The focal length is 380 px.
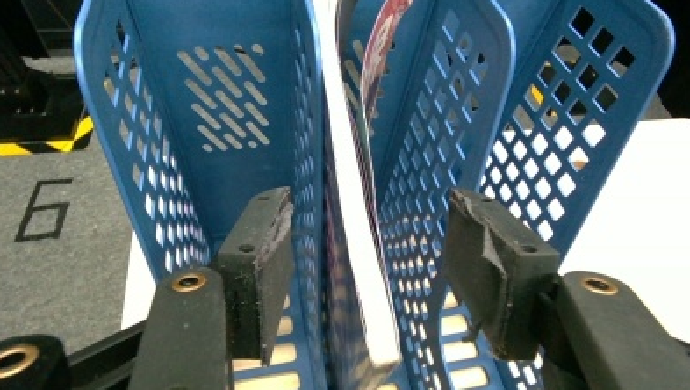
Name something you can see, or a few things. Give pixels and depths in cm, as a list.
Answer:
- magazine (362,253): 10.1 cm
- divider wall (313,208): 20.8 cm

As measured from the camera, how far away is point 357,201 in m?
0.110

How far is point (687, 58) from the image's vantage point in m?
1.390

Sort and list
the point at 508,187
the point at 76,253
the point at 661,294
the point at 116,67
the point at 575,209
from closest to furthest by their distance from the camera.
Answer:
the point at 116,67 < the point at 575,209 < the point at 508,187 < the point at 661,294 < the point at 76,253

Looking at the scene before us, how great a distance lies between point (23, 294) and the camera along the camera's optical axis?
92.9 cm

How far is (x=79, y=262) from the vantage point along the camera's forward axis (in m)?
0.990

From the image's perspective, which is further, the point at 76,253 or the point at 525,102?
the point at 76,253

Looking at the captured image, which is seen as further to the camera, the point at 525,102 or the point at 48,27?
the point at 48,27

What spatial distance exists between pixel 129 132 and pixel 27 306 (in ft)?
3.452

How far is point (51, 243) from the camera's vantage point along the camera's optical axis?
1011mm

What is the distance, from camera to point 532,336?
0.078m

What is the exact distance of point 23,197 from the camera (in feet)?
3.557

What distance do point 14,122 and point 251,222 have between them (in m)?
1.532

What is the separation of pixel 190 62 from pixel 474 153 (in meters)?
0.169

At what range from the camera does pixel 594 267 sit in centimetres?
42.2

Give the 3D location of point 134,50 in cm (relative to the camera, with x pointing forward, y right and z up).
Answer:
(18.9, -10.6, 7.3)

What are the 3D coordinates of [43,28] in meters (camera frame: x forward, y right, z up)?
(1.341, -1.078, 0.593)

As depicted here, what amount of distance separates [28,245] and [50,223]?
7.3 centimetres
